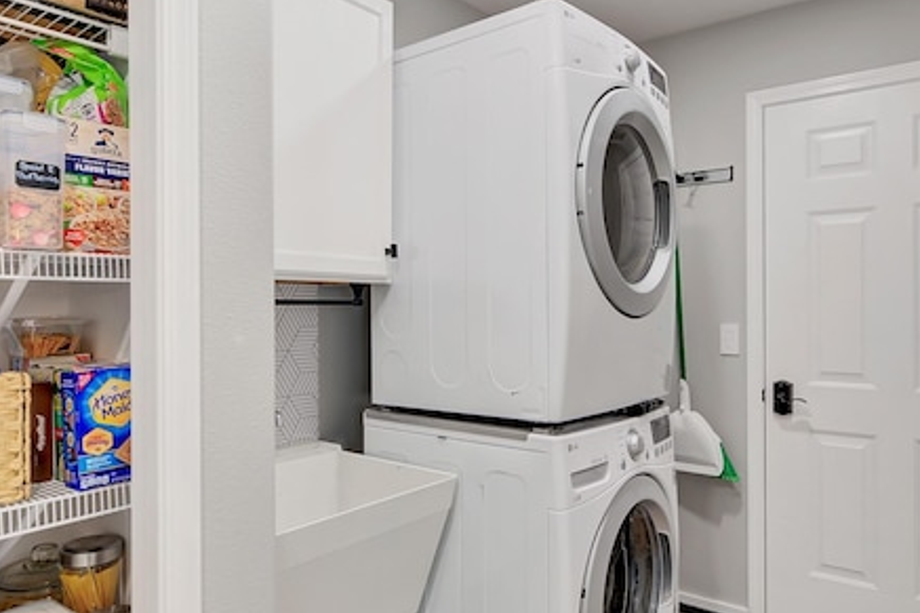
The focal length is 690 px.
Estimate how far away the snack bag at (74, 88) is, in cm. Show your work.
Opposite edges: (40, 102), (128, 101)
Actual size ≈ 14.8 cm
Size in pixels = √((128 − 40)² + (102 − 101)²) = 88 px
Depth = focal length × actual size ÷ size in pixels = 690 × 14.8 ÷ 88 = 116.0 cm
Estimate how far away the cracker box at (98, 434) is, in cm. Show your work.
Opposite edges: (94, 365), (93, 488)
Actual size ≈ 19.2 cm
Size in pixels = √((94 − 93)² + (488 − 365)²) = 123 px
Depth = focal length × actual size ÷ size in pixels = 690 × 19.2 ÷ 123 = 107.7 cm
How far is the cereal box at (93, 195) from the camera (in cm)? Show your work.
Opposite edges: (98, 124), (96, 253)
Actual size ≈ 20.8 cm
Size in pixels = √((98 − 96)² + (253 − 124)²) = 129 px
Depth = focal length × actual size ÷ size in pixels = 690 × 20.8 ÷ 129 = 111.3 cm
